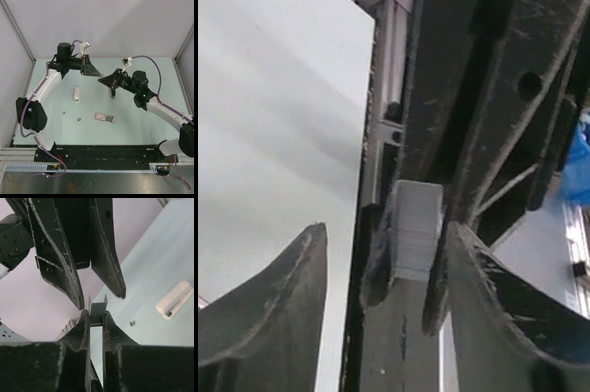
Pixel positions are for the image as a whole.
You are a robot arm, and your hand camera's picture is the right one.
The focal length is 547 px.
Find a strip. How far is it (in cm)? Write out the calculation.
Pixel: (419, 228)
Opposite edges: (412, 280), (421, 183)
Size in the image = √((421 - 412)² + (280 - 183)²) = 97 px
True size ≈ 2.9 cm
Depth = focal length · true size / size in the image = 547 · 2.9 / 97 = 16.4 cm
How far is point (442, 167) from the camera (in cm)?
17.4
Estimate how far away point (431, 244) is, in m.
0.165
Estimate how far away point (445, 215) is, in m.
0.171
